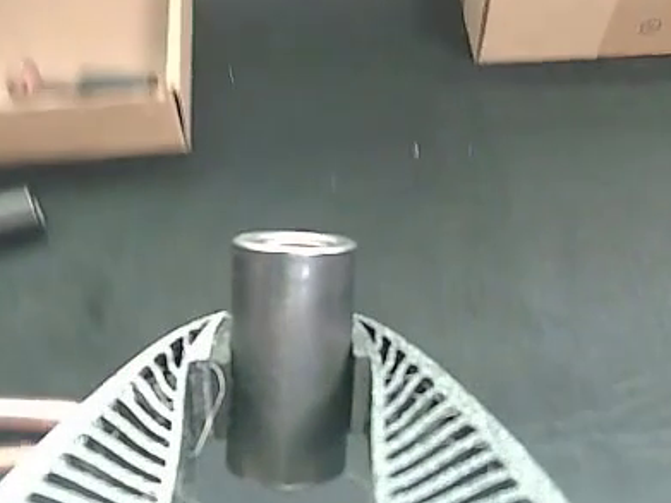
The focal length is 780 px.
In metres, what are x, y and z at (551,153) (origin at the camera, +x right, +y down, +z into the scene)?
(0.104, -0.047, 0.375)

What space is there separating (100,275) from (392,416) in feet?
0.86

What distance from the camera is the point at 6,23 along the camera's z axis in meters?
0.41

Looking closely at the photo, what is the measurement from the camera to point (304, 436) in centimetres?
12.2

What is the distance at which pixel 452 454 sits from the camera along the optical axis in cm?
10.0

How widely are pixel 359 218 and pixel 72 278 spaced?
131 millimetres

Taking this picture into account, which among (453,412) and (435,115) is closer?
(453,412)

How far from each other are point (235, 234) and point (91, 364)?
3.31 inches

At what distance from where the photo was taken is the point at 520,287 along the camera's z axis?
1.099 feet

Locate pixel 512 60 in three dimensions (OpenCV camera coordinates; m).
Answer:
(0.093, -0.100, 0.407)

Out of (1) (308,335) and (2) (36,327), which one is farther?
(2) (36,327)

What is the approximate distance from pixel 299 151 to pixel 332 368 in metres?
0.27

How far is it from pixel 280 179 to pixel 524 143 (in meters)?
0.12

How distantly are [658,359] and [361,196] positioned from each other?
0.14 meters

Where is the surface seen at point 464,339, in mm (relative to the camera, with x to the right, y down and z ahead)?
(53, 36, 323)

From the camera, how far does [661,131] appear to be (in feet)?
1.25

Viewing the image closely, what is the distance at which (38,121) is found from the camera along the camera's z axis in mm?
347

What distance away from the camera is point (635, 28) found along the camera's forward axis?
391mm

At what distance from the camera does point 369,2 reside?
439mm

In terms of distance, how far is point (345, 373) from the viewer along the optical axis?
125 mm

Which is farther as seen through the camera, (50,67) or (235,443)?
(50,67)
